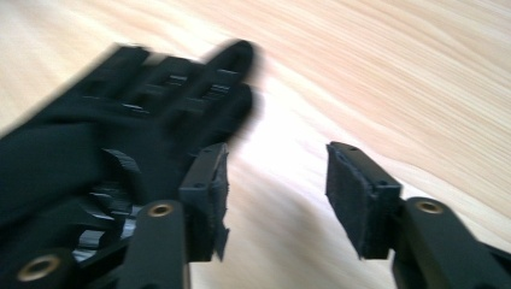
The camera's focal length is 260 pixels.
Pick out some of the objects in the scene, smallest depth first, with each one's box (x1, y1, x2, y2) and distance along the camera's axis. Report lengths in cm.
- black plastic object: [327, 142, 401, 259], 8.5 cm
- black plastic object: [0, 41, 254, 276], 12.5 cm

